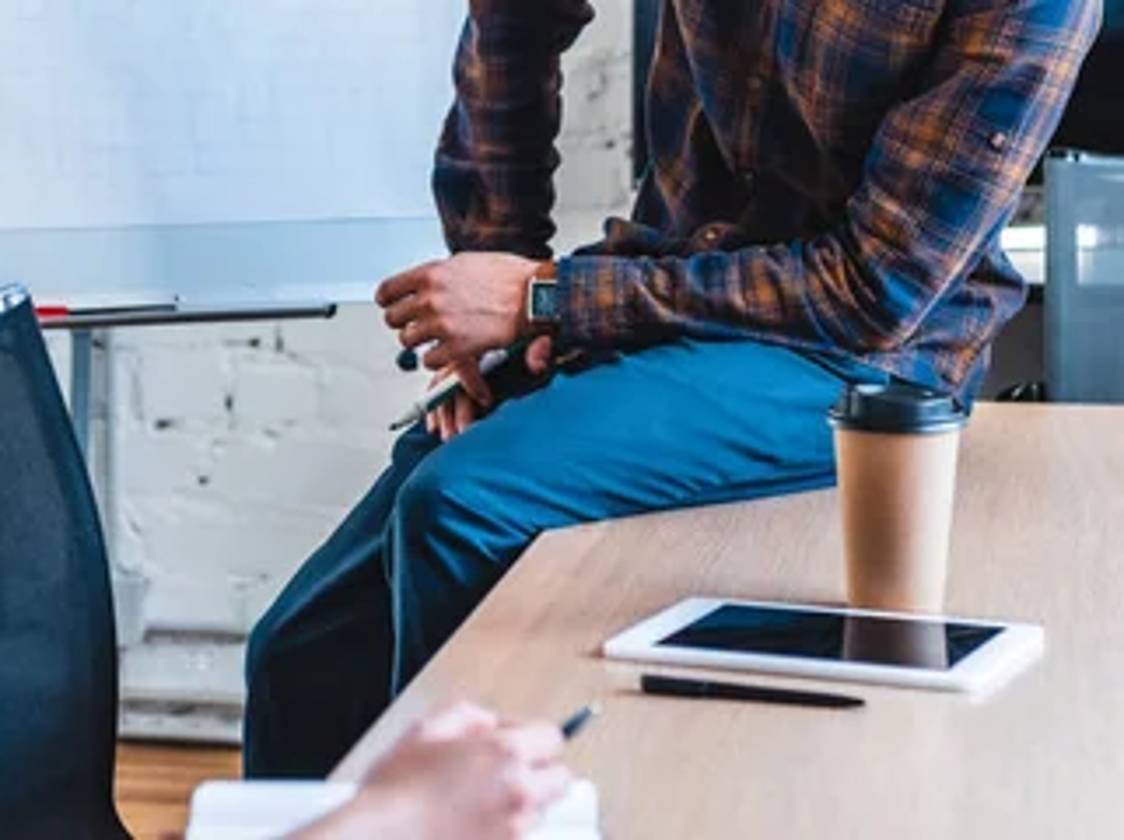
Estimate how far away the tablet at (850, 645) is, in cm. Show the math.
Edge pixels: (629, 626), (1034, 662)
Real size across the view ≈ 21.8 cm
Size in the image = sqrt((1034 - 629)^2 + (662 - 626)^2) = 407 px
Focal length ≈ 2800 px
Depth = focal length * real size / size in the image = 2800 * 21.8 / 407 = 150.0 cm
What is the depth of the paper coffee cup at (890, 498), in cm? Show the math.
Edge pixels: (901, 382), (877, 610)
Real size across the view ≈ 12.8 cm
Size in the image = sqrt((901 - 877)^2 + (610 - 382)^2) = 229 px
Depth = focal length * real size / size in the image = 2800 * 12.8 / 229 = 156.5 cm
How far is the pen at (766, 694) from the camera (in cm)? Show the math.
Edge pixels: (639, 682), (863, 705)
Real size across the view ≈ 11.5 cm
Size in the image = sqrt((863 - 639)^2 + (705 - 682)^2) = 225 px
Depth = focal length * real size / size in the image = 2800 * 11.5 / 225 = 143.1 cm
